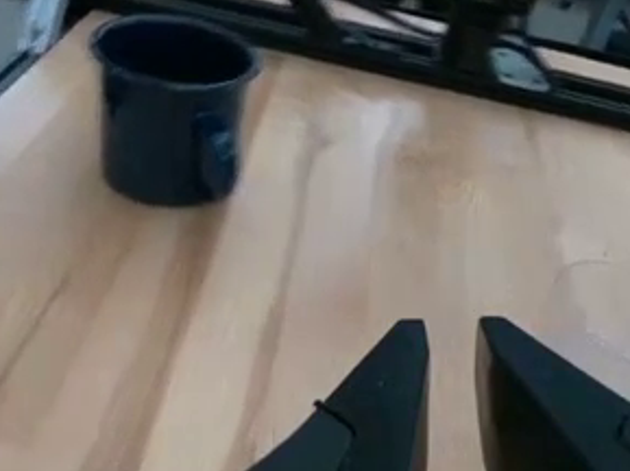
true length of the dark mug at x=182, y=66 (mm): 126
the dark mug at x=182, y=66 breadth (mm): 80
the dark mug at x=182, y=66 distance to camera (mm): 468
